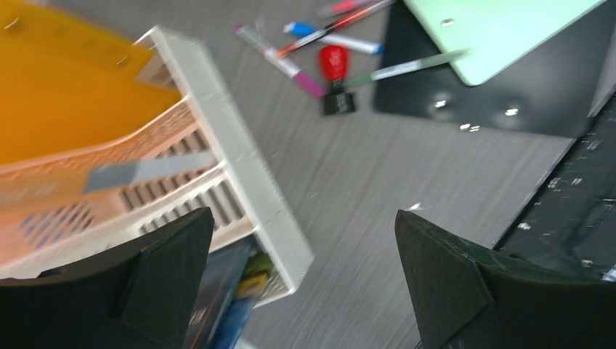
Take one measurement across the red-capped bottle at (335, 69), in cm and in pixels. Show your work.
Actual size ≈ 7.6 cm
Opposite edges: (333, 45), (339, 113)
Size in the image = √((339 - 333)² + (113 - 45)²) = 68 px
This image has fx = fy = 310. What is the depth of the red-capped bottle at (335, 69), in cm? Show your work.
Depth = focal length × actual size / size in the image = 310 × 7.6 / 68 = 34.6 cm
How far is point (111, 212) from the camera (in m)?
0.464
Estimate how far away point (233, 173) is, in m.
0.344
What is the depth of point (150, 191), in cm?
46.5
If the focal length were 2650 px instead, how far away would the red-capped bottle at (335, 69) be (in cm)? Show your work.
Depth = focal length × actual size / size in the image = 2650 × 7.6 / 68 = 296.2 cm
